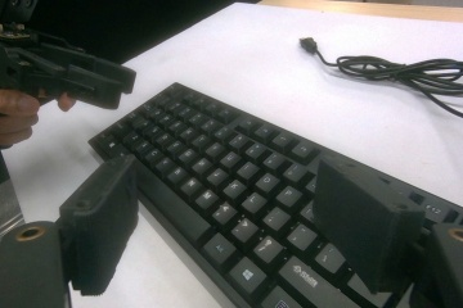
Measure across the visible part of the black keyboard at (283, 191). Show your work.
Physical size ≈ 12.4 cm
Edges: (200, 266), (329, 150)
Size in pixels = sqrt((329 - 200)^2 + (266 - 150)^2) = 173 px
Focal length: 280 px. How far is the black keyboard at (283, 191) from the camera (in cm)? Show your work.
Depth = focal length * physical size / size in pixels = 280 * 12.4 / 173 = 20.1 cm
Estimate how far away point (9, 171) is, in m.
0.325
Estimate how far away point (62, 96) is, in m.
0.223
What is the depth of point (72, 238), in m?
0.066
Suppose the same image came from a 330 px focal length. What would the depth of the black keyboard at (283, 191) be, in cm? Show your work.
Depth = focal length * physical size / size in pixels = 330 * 12.4 / 173 = 23.7 cm
